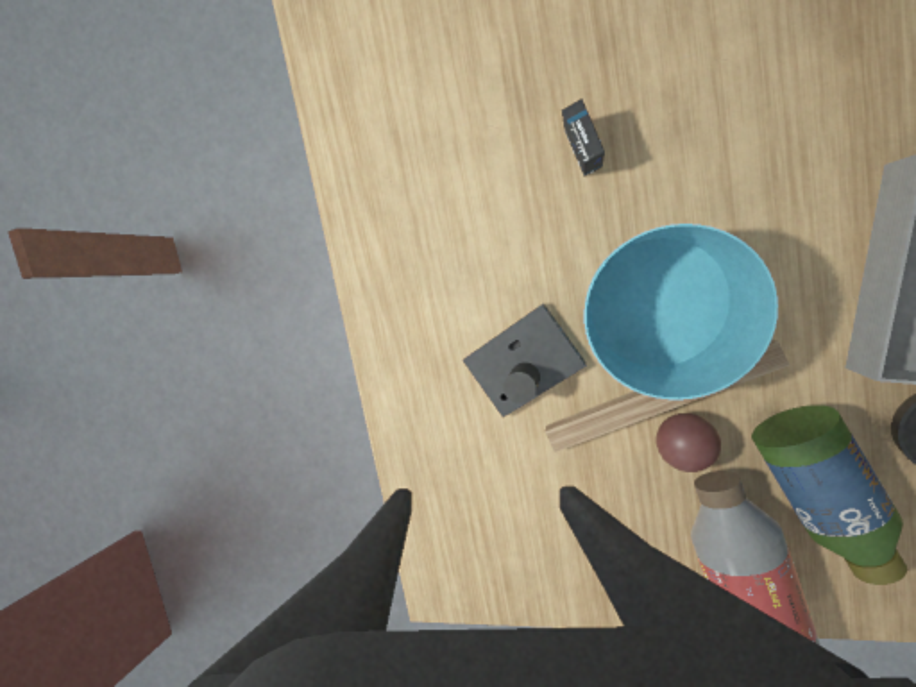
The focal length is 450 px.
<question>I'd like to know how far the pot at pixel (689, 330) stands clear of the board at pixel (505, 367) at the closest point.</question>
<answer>2 cm</answer>
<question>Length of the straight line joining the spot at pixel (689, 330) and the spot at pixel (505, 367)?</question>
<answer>14 cm</answer>
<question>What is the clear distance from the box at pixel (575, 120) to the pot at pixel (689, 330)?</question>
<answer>6 cm</answer>
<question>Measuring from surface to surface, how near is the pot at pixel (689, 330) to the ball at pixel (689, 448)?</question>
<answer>3 cm</answer>
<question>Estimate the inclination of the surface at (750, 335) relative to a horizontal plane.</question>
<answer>89°</answer>
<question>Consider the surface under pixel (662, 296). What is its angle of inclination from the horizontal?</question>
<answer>0°</answer>
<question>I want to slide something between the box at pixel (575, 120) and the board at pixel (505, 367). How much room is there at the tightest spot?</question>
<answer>10 cm</answer>
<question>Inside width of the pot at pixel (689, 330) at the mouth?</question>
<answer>10 cm</answer>
